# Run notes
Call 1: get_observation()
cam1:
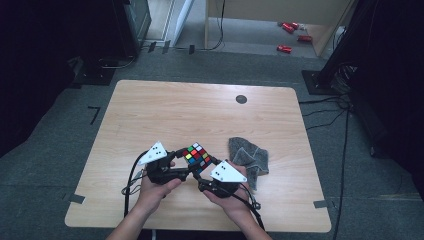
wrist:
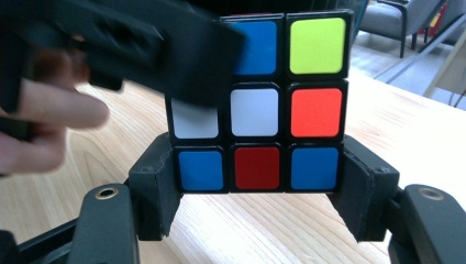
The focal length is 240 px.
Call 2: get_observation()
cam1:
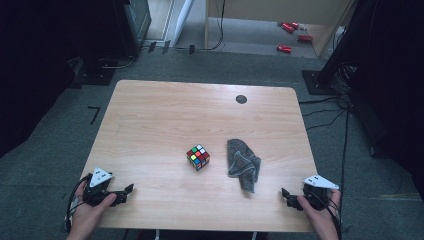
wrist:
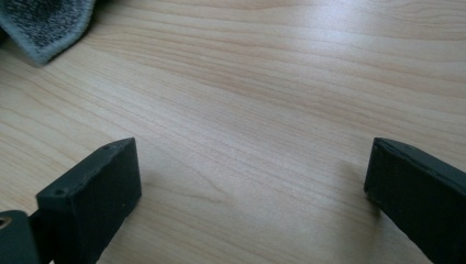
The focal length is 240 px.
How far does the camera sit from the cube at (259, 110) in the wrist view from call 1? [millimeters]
Maybe 75 millimeters.

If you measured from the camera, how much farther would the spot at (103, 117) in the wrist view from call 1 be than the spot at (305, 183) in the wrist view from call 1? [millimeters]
About 51 millimeters further away.

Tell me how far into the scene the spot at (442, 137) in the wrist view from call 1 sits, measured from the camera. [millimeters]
About 309 millimeters from the camera.

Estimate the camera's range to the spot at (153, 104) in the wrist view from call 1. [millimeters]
The spot at (153, 104) in the wrist view from call 1 sits about 325 millimeters away.

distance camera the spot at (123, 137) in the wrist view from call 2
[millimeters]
Around 108 millimeters.

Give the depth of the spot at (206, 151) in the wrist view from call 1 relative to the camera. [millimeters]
Around 79 millimeters.

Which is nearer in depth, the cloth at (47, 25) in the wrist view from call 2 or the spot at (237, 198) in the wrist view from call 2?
The nearer one is the spot at (237, 198) in the wrist view from call 2.

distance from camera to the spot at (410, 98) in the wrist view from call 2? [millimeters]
Roughly 116 millimeters from the viewpoint.

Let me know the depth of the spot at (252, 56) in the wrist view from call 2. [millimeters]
I'd say 130 millimeters.

